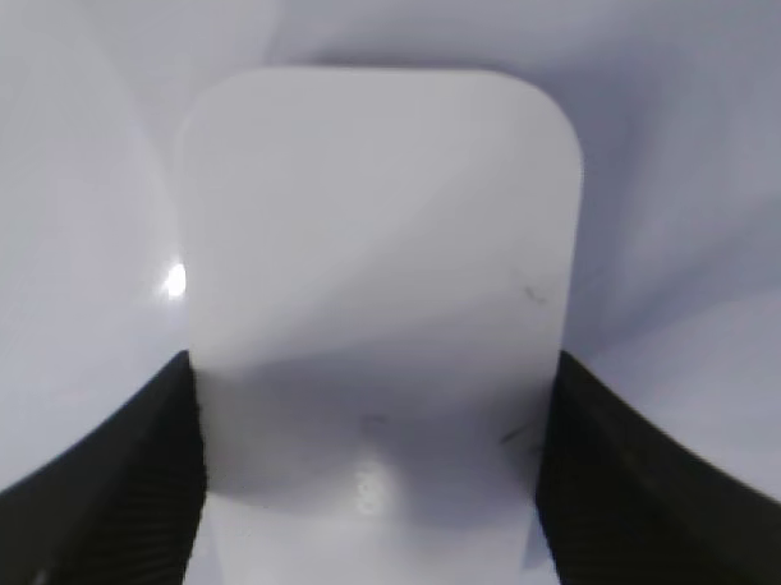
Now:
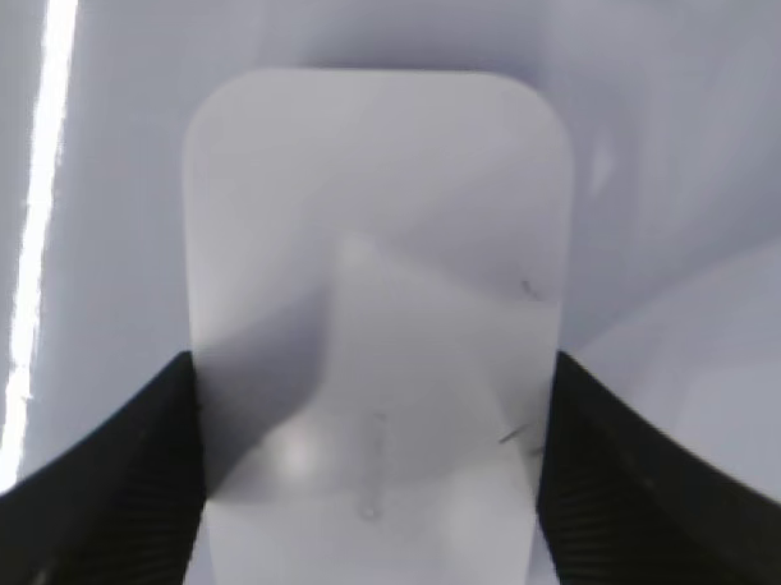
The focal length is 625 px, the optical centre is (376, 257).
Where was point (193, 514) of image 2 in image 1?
on the gripper
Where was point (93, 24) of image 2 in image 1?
out of view
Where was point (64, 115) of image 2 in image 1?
out of view
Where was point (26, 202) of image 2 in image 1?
out of view
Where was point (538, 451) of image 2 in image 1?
moved
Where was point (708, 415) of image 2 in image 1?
out of view
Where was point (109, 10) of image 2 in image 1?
out of view
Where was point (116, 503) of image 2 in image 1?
on the gripper
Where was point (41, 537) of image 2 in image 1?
on the gripper
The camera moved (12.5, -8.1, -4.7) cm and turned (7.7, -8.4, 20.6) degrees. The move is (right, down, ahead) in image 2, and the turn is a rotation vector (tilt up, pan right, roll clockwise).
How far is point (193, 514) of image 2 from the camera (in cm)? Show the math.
In image 1: it moves with the camera, so can't triangulate
Depth by eye ≈ 10.6 cm
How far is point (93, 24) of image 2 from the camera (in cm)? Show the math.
In image 1: out of view, so can't triangulate
Depth by eye ≈ 11.3 cm
